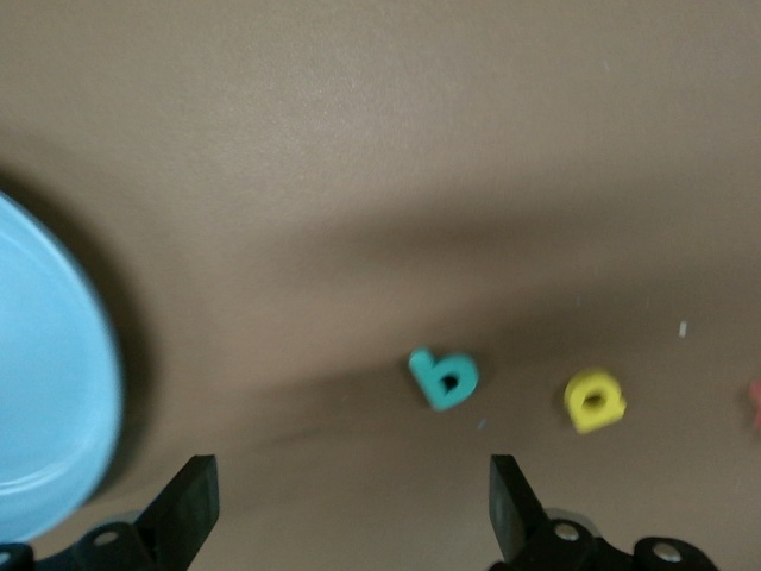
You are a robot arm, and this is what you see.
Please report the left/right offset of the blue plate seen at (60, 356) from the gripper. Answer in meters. Left 0.142 meters
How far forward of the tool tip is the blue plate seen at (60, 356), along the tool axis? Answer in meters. 0.052 meters
